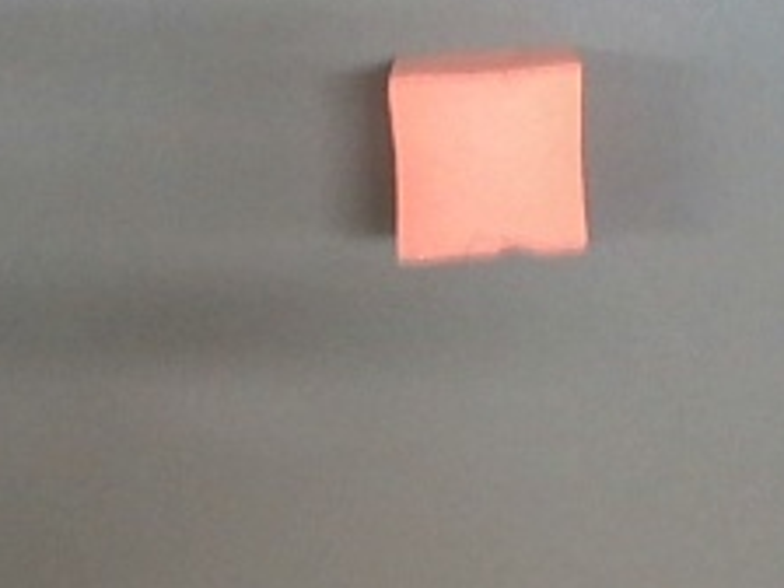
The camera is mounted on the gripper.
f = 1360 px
Q1. I'm wondering whether the orange block is less wide than 2 inches.
Options: No | Yes
A1. No

Q2. For this image, determine the depth of the orange block.
Options: 11.3 inches | 26.8 inches | 17.4 inches | 41.2 inches
A2. 17.4 inches

